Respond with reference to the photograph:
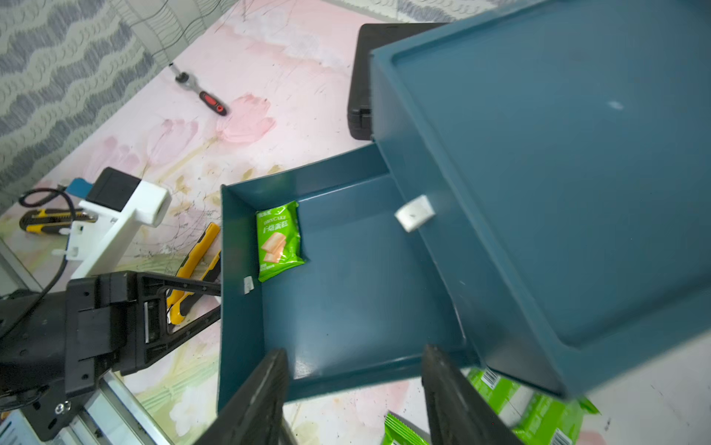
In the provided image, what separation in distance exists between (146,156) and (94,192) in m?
0.30

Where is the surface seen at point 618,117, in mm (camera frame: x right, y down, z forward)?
(136, -48, 126)

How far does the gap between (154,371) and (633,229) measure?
17.71 inches

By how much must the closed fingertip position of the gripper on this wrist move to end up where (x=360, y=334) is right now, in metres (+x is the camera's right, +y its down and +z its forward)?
(0.007, 0.055, 0.148)

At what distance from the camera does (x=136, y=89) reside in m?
0.52

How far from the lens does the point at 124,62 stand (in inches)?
19.35

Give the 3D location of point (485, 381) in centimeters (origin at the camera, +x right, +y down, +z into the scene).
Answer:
(14.1, 16.0, 26.3)

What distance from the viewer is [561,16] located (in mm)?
155

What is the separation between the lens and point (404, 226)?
0.15 m

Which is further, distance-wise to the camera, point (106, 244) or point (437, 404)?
point (106, 244)

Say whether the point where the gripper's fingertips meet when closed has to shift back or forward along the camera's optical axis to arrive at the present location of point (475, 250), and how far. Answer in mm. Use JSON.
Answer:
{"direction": "forward", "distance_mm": 24}

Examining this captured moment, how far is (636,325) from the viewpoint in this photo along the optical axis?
9.4cm

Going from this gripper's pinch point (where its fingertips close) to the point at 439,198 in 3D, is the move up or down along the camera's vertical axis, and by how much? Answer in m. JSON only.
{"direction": "up", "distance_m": 0.061}

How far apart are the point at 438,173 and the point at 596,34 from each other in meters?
0.13

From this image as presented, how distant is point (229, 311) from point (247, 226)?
86 millimetres

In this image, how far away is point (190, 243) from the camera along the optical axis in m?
0.37

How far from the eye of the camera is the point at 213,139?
434 mm

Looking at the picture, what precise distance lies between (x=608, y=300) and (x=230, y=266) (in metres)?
0.25

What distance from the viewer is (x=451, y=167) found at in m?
0.12

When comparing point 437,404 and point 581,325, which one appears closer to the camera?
point 437,404

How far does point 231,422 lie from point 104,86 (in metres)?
0.68

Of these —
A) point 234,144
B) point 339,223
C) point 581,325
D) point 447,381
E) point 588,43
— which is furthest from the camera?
point 234,144

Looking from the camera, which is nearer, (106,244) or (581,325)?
(581,325)

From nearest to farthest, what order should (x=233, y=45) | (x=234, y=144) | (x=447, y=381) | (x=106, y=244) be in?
1. (x=447, y=381)
2. (x=106, y=244)
3. (x=234, y=144)
4. (x=233, y=45)

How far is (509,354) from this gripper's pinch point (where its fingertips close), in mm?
83

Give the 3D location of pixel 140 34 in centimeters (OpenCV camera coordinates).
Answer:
(-42.3, -34.4, 49.8)

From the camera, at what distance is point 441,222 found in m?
0.14
